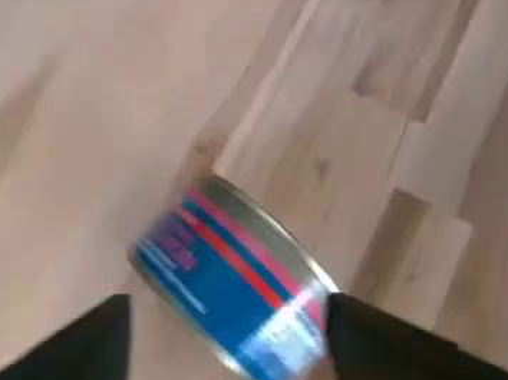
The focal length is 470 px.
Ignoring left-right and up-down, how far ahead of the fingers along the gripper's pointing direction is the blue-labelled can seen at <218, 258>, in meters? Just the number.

0.043

